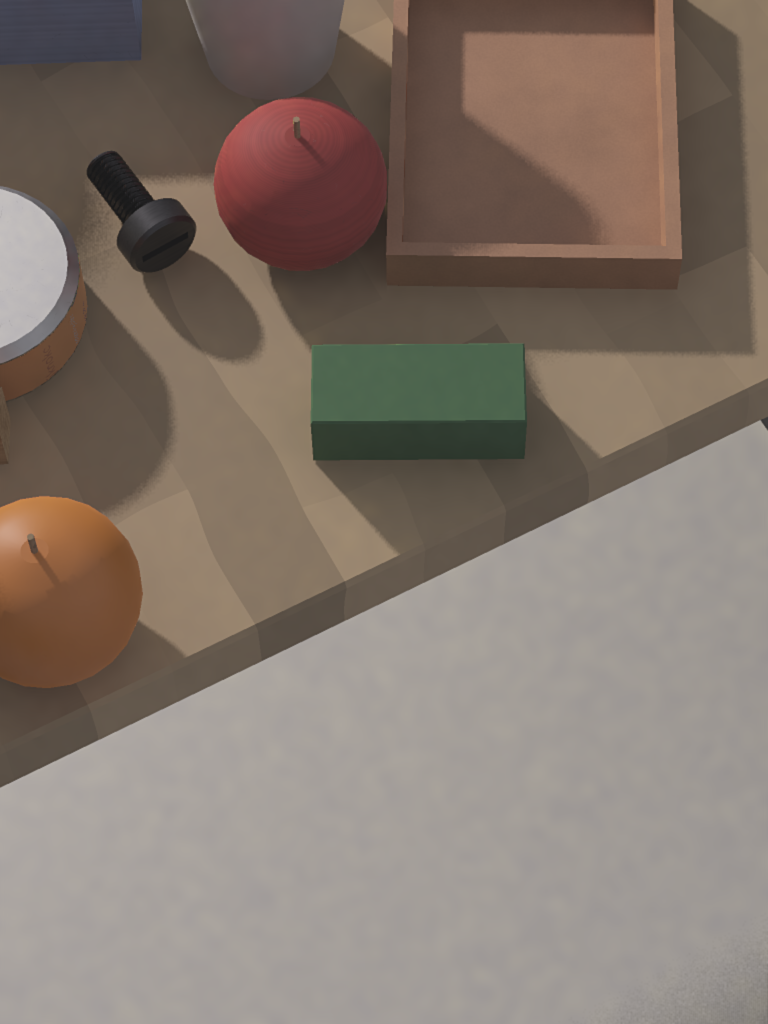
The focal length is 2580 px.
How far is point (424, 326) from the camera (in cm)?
100.5
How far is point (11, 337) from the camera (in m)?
0.964
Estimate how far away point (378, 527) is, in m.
0.963
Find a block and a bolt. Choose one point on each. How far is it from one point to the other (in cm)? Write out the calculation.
Block: at (418, 401), depth ≈ 95.6 cm
Bolt: at (142, 216), depth ≈ 99.6 cm
Gap in the image plane ≈ 12.9 cm
Depth gap = 99.6 - 95.6 = 4.0 cm
Distance = sqrt(gap in the image plane^2 + depth gap^2) = sqrt(12.9^2 + 4.0^2) = 13.5 cm
